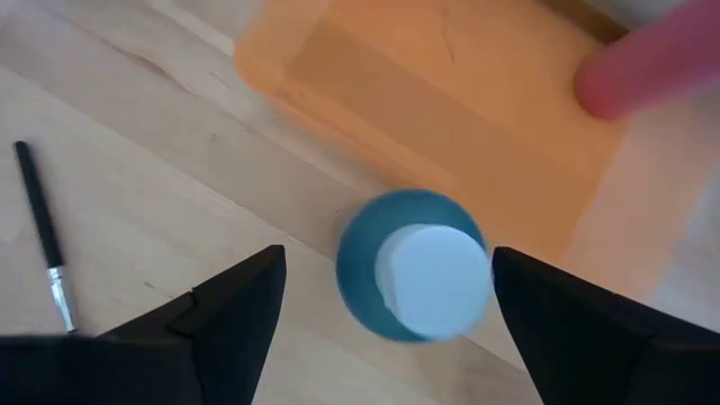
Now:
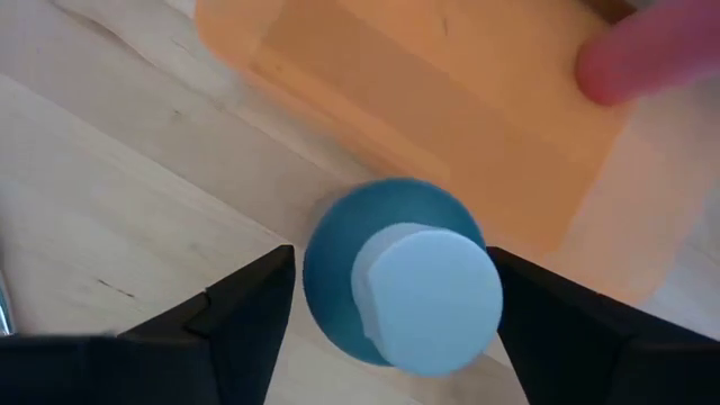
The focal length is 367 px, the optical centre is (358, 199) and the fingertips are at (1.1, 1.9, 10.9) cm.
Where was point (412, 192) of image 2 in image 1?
[421, 200]
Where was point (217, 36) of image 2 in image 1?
[250, 69]
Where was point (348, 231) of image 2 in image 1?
[367, 235]
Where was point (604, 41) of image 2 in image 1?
[599, 60]
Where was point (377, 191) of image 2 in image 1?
[391, 200]
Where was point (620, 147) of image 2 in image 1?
[621, 159]
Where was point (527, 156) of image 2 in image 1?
[530, 168]
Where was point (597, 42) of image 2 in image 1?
[595, 61]
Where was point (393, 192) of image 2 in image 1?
[405, 200]
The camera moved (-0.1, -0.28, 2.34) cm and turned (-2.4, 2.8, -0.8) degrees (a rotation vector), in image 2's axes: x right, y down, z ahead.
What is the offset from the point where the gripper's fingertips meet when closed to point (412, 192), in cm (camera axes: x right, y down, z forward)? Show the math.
In image 1: (421, 200)
Lens distortion: small
Without the rotation = (421, 200) rotated by (2.4, -2.8, 0.8) degrees = (403, 185)
Parallax in x = 403 - 412 = -9 px, too small to triangulate
Depth by eye: about 10.7 cm
Right of the camera = (x - centre x) * depth / focal length = (412 - 358) * 10.7 / 367 = 1.6 cm
Down from the camera = (y - centre y) * depth / focal length = (192 - 199) * 10.7 / 367 = -0.2 cm
From the fingertips = (right, down, depth) - fingertips = (1.6, -0.2, 10.7) - (1.1, 1.9, 10.9) = (0.5, -2.1, -0.2) cm
Would closing now pinch that exact spot? no
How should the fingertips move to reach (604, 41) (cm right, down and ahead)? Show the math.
In image 1: (599, 60)
Lens distortion: small
Without the rotation = (599, 60) rotated by (2.4, -2.8, 0.8) degrees = (580, 50)
Parallax in x = 580 - 604 = -24 px
Pixels from centre = 580 - 358 = 222 px
Depth = (focal length * move right - pixels from centre * move ahead) / parallax = (367 * (-0.1) - 222 * 2.34) / (-24) = (-36.7 - 519.48) / (-24) = -556.18 / (-24) = 23.2 cm
Right of the camera: about 15.8 cm
Down from the camera: about -10.2 cm
From the fingertips = (right, down, depth) - fingertips = (15.8, -10.2, 23.2) - (1.1, 1.9, 10.9) = (14.7, -12.1, 12.3) cm
Would closing now pinch that exact spot? no
